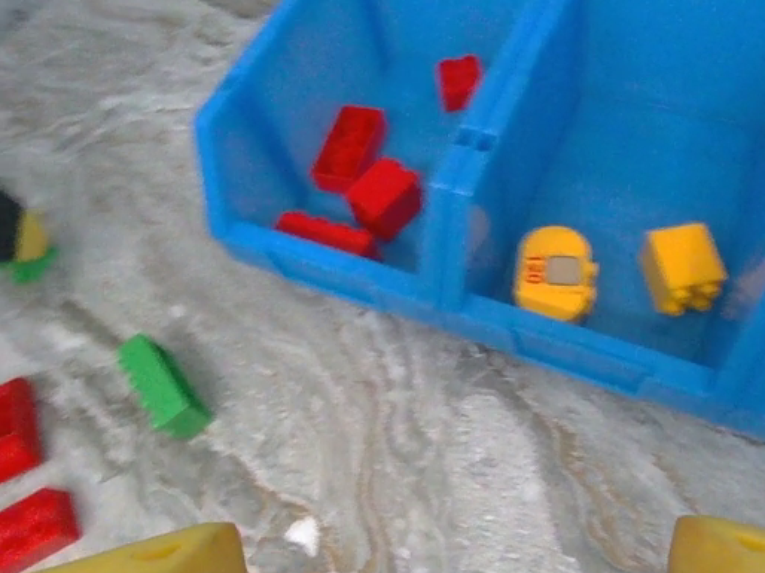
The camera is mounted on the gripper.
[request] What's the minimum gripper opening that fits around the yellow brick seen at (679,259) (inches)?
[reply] Looks like 1.7 inches.
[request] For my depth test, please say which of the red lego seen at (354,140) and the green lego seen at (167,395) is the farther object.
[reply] The red lego, I'd say.
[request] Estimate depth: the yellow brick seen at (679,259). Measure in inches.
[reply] I'd estimate 12.8 inches.
